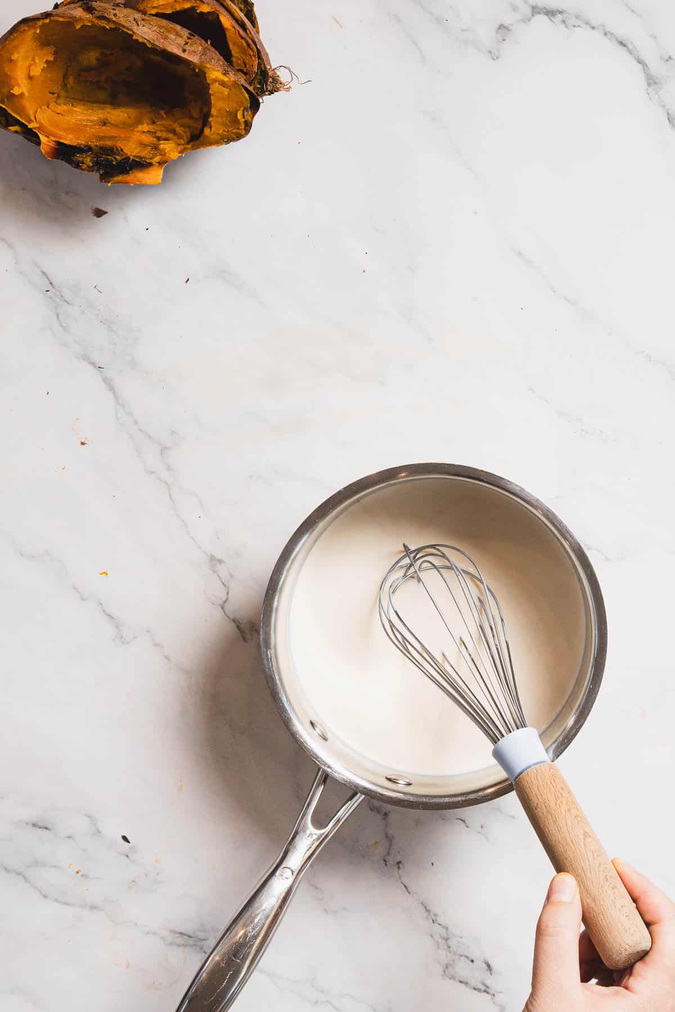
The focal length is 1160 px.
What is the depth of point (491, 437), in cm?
61.0
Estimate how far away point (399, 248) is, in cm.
61.7
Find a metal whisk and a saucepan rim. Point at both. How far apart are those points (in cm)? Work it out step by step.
Metal whisk: pixel (507, 727), depth: about 54.1 cm
Saucepan rim: pixel (336, 508), depth: about 54.6 cm
Difference across the image: about 12.9 cm
Depth difference = 54.6 - 54.1 = 0.5 cm
Straight-line distance = sqrt(difference across the image^2 + depth difference^2) = sqrt(12.9^2 + 0.5^2) = 12.9 cm
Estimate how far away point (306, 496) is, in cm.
61.1
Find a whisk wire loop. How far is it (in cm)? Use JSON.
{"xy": [459, 632], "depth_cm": 58.6}
